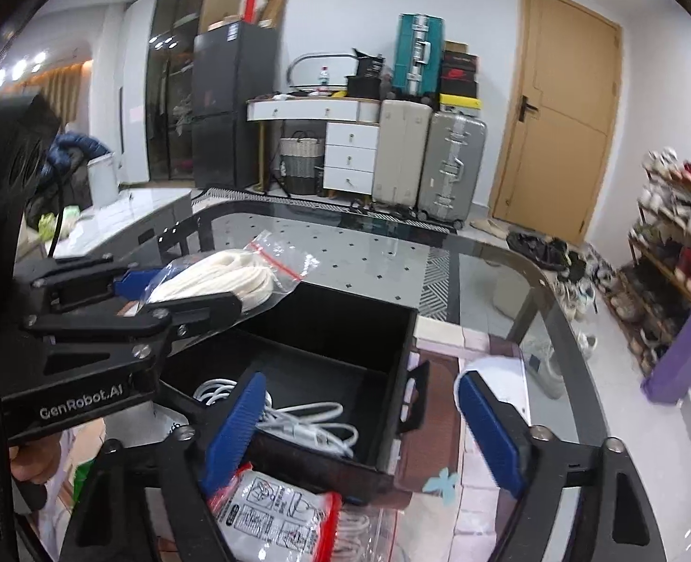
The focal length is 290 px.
Prompt: How much distance separates the camera from pixel (535, 128)? Reply in plain English.
Response: From where the picture was taken, pixel (535, 128) is about 1.58 m away.

Prompt: Tell me the distance from the viewpoint to pixel (575, 351). Reply in plain English.
Response: In this image, the depth of pixel (575, 351) is roughly 0.27 m.

Prompt: Pixel (188, 154) further away than pixel (344, 129)? True or false?
Response: true

